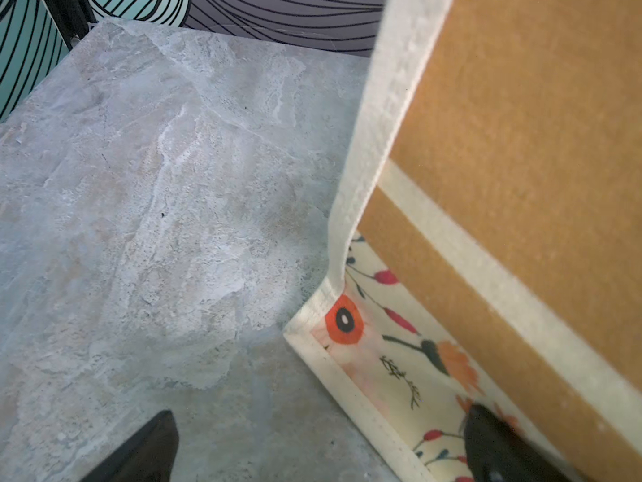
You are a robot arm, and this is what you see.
range to pixel (22,222) = 0.188 m
depth to pixel (237,389) = 0.150 m
pixel (95,336) depth from viewpoint = 0.156 m
pixel (210,80) z distance from camera = 0.297 m
pixel (192,366)-to-pixel (275,15) depth gap = 0.203 m
real distance pixel (329,57) to pixel (22,222) = 0.311 m
depth at pixel (329,57) = 0.348 m
